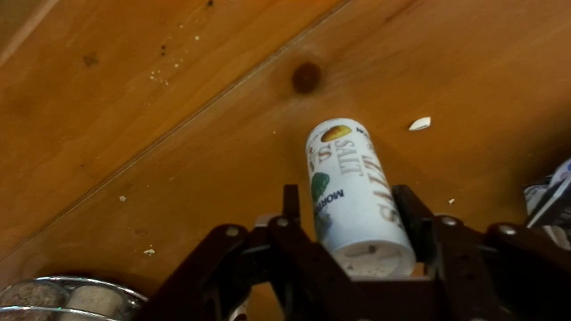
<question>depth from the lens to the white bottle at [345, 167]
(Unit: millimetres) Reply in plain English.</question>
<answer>The camera sees the white bottle at [345, 167] at a depth of 171 mm.</answer>
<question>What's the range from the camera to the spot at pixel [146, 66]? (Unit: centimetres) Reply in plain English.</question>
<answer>The camera sees the spot at pixel [146, 66] at a depth of 17.3 cm.</answer>
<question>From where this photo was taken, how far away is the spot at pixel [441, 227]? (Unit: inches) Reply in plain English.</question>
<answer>Measured from the camera, the spot at pixel [441, 227] is 4.8 in away.</answer>
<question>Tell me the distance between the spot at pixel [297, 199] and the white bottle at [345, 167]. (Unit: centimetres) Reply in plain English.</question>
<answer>As the crow flies, the spot at pixel [297, 199] to the white bottle at [345, 167] is 3.8 cm.</answer>
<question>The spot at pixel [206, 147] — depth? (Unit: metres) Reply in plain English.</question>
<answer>The spot at pixel [206, 147] sits 0.207 m from the camera.</answer>
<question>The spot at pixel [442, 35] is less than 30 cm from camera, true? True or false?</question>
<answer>True</answer>
